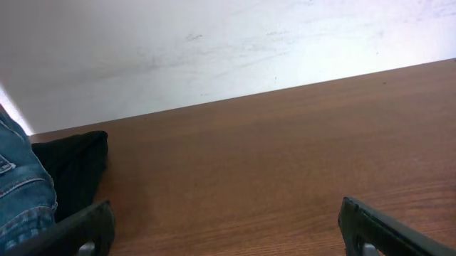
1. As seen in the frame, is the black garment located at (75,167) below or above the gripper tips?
The black garment located at (75,167) appears above the gripper tips in the frame.
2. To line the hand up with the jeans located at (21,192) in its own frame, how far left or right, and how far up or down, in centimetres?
Move 22.1 cm left and 9.6 cm down.
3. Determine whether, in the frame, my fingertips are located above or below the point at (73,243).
The fingertips appear above the point at (73,243) in the frame.
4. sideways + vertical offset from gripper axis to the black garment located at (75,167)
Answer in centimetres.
Shift 24.3 cm left and 14.2 cm down.
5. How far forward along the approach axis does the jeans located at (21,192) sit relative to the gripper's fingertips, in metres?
I'd say 0.118 m.
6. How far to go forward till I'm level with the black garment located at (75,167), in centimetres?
I'd say 22.8 cm.
